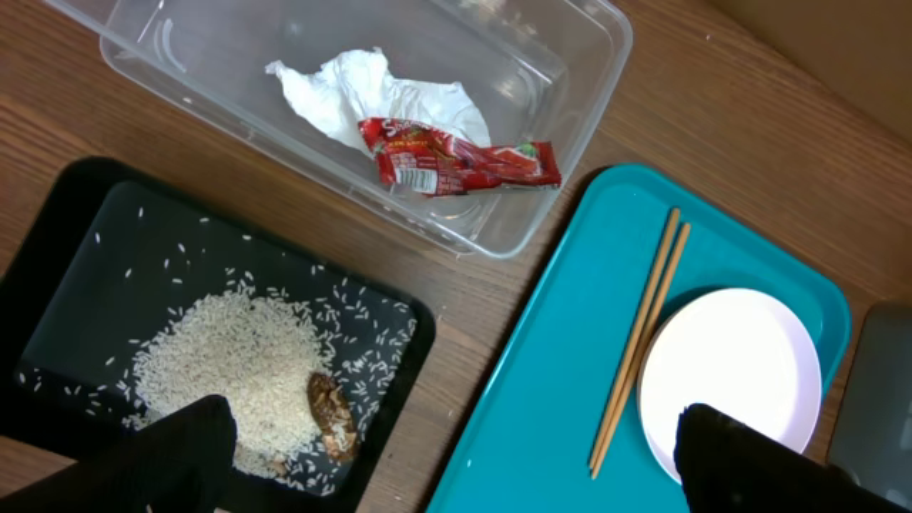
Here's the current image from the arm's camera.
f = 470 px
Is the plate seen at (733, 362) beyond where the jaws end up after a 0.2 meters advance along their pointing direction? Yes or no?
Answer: yes
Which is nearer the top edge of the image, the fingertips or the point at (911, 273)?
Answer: the point at (911, 273)
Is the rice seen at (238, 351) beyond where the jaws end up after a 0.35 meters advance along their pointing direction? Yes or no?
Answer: no
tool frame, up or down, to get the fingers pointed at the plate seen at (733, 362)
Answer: down
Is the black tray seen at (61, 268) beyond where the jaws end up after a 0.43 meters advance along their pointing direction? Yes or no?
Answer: no
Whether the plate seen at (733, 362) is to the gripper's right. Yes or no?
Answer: yes
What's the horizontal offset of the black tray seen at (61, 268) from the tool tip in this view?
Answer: 0.280 meters to the left
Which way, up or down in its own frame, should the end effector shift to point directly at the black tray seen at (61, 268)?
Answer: down
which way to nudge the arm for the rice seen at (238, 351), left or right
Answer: left
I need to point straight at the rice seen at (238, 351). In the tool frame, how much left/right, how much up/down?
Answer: 0.165 meters to the left, 0.143 meters down
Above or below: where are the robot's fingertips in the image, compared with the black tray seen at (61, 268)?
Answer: below
